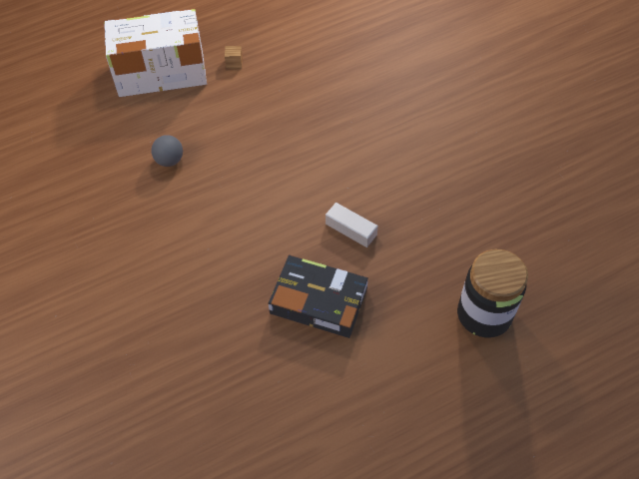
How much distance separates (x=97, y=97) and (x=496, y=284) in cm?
60.5

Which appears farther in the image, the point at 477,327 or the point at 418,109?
the point at 418,109

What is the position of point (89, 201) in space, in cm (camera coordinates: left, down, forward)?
(28.8, -4.8, 95.7)

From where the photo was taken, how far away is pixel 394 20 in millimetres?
1129

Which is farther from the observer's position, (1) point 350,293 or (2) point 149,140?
(2) point 149,140

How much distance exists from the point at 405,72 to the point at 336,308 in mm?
395

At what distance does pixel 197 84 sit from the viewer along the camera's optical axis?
1.059 m

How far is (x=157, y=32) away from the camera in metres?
1.009

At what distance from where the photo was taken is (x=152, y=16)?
3.367 ft

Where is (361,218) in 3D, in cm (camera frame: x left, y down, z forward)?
(-5.0, -2.5, 91.3)

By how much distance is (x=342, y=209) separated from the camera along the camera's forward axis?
0.921 meters

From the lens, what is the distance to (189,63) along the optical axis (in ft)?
3.364

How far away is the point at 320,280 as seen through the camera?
861 mm

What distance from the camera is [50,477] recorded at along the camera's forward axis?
0.770 metres

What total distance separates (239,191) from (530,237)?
0.356 meters

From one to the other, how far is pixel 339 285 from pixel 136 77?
1.366 feet

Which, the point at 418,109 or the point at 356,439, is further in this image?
the point at 418,109
